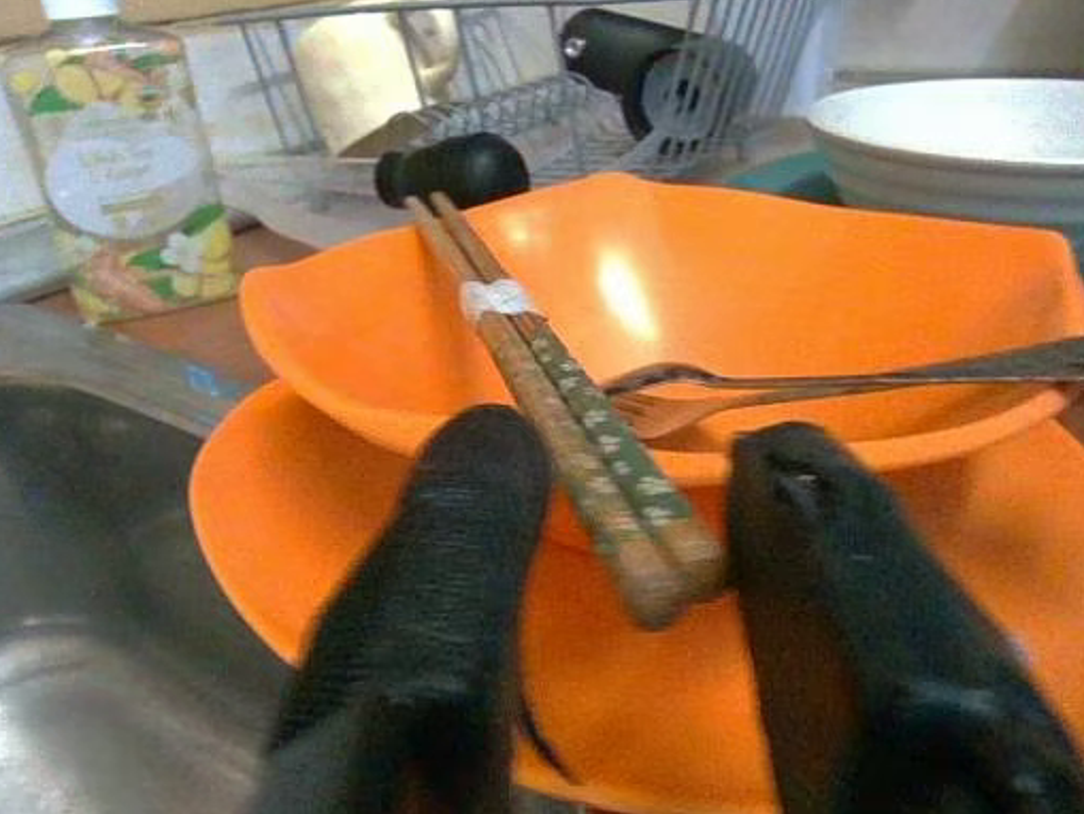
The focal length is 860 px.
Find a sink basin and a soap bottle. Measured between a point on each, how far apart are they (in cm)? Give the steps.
Sink basin: at (75, 693), depth ≈ 38.1 cm
Soap bottle: at (99, 88), depth ≈ 36.3 cm
Gap across the image ≈ 26.4 cm
Depth gap = 38.1 - 36.3 = 1.8 cm
Distance = sqrt(gap across the image^2 + depth gap^2) = sqrt(26.4^2 + 1.8^2) = 26.5 cm
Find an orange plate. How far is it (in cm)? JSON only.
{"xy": [1012, 533], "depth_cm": 20.1}
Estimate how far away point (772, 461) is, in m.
0.088
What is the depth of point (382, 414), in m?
0.156
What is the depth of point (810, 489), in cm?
8.1
